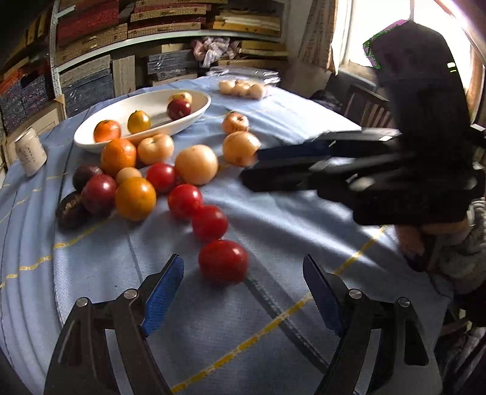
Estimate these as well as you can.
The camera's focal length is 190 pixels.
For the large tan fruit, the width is 43 mm.
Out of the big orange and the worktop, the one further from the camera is the big orange.
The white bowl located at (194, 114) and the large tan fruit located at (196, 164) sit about 110 mm from each other.
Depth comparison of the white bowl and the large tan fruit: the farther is the white bowl.
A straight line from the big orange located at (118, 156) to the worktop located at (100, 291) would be 134 mm long.
